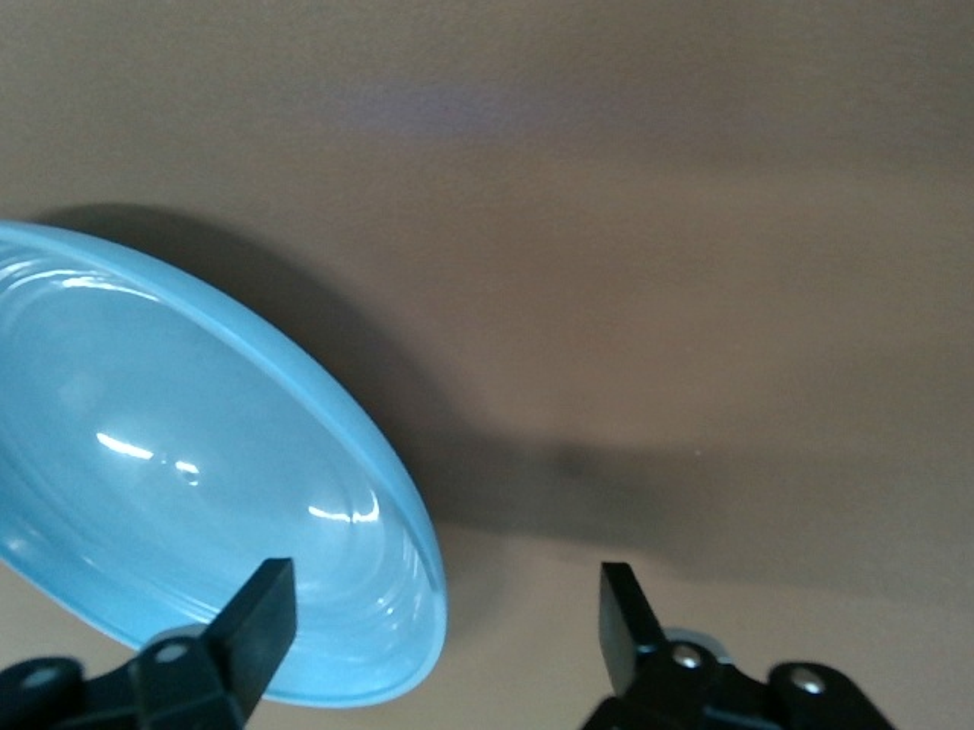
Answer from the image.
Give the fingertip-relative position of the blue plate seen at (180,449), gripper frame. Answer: To get to the blue plate seen at (180,449): 8.7 centimeters to the left, 3.1 centimeters up and 2.5 centimeters forward.
